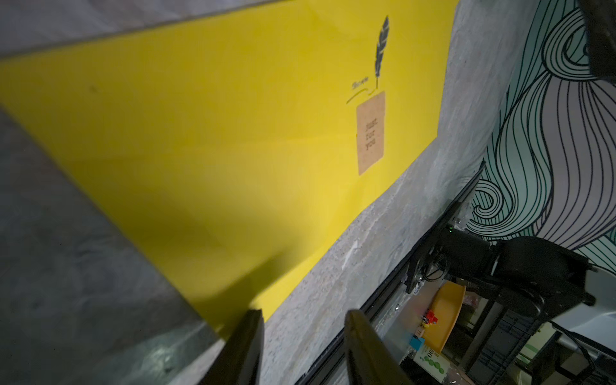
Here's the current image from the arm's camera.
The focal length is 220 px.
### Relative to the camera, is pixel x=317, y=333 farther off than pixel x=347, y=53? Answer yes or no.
yes

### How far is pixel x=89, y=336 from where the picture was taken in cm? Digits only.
6.1

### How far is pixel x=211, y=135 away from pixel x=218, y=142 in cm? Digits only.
0.3

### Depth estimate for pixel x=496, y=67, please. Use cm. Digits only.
29.0

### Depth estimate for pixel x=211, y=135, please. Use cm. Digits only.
6.5

